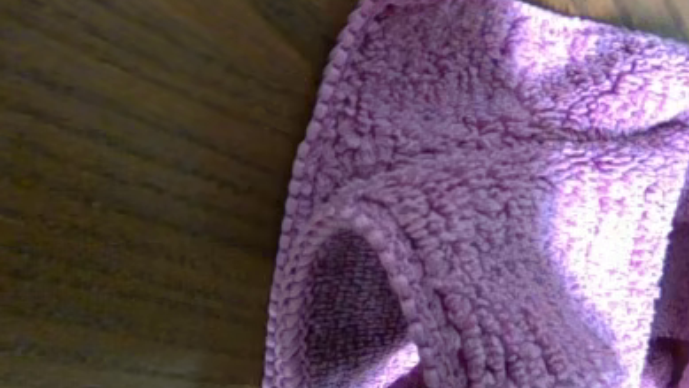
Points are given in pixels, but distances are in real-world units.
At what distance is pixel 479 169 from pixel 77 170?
0.198 feet

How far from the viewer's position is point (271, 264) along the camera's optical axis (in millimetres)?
93

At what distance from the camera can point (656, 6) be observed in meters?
0.141

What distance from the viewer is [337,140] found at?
0.296ft

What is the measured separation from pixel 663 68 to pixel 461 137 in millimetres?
51

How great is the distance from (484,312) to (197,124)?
0.050m

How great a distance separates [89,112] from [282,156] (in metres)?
0.028

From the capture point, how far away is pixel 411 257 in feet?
0.279

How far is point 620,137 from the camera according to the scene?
116mm

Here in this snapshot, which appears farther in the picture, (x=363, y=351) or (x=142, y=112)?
(x=363, y=351)

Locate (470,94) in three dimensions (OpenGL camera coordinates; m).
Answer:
(0.022, 0.017, -0.099)

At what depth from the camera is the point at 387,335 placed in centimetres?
9.5

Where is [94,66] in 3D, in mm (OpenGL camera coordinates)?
(-29, 15, -68)

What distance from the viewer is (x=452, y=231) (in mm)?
89

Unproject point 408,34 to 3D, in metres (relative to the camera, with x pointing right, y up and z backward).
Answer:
(0.010, 0.025, -0.092)

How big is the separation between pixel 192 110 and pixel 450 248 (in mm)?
43

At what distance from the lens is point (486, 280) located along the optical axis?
89 millimetres

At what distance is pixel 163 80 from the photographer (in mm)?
74

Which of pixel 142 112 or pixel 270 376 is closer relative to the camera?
pixel 142 112

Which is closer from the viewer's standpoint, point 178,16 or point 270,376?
point 178,16
